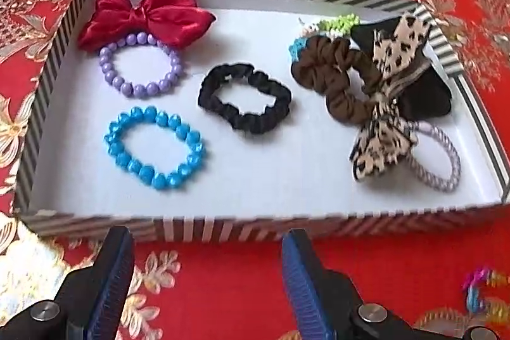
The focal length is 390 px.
**In 'from the camera, the brown scrunchie at [325, 61] is on the ___ of the red satin bow', which option is correct, right or left?**
right

**Suppose the picture is mirrored left-to-right. Is the brown scrunchie at [325, 61] then to the left or right of the red satin bow?**
left

**Which has less clearance from the photo's bottom edge, the black scrunchie at [244, 122] or the red satin bow?**
the black scrunchie

**Reading the photo row by row from the top, which of the red satin bow or the black scrunchie at [244, 122] would you reach first?**
the red satin bow

